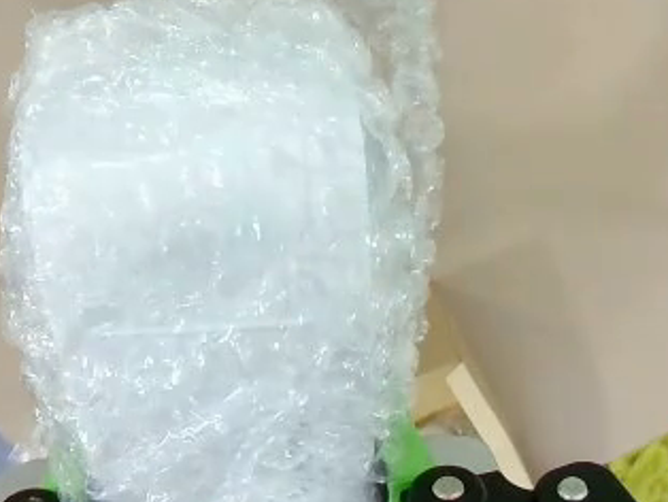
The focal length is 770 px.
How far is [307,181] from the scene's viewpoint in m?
0.097

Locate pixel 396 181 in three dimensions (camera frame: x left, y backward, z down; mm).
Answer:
(-8, -102, -9)

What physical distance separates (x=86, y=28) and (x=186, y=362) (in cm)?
4.9

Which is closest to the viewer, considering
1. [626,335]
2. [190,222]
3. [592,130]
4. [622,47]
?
[190,222]

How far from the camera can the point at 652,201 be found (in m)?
0.522

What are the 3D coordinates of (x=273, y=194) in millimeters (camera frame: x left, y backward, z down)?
(8, -96, -7)

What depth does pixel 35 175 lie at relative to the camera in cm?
9.3

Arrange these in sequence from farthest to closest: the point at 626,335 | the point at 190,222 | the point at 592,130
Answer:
the point at 626,335 → the point at 592,130 → the point at 190,222

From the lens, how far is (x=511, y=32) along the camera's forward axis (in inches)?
17.61

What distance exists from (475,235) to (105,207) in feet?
1.463

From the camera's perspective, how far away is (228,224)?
9.6cm

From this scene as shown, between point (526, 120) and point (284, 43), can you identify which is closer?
point (284, 43)

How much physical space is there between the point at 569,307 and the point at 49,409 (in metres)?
0.511

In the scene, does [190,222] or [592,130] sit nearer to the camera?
[190,222]

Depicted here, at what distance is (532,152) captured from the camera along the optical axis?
49.2 centimetres

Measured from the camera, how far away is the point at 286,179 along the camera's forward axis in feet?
0.315

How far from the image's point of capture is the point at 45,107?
3.76 inches

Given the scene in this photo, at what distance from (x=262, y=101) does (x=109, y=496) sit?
0.206 ft

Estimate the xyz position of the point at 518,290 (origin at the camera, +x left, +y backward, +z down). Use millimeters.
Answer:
(-134, -553, 30)

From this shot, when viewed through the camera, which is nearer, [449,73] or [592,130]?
[449,73]

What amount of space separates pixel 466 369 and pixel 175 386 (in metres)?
0.385

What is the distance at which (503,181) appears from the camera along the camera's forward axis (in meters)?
0.502

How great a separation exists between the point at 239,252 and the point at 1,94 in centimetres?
39.9
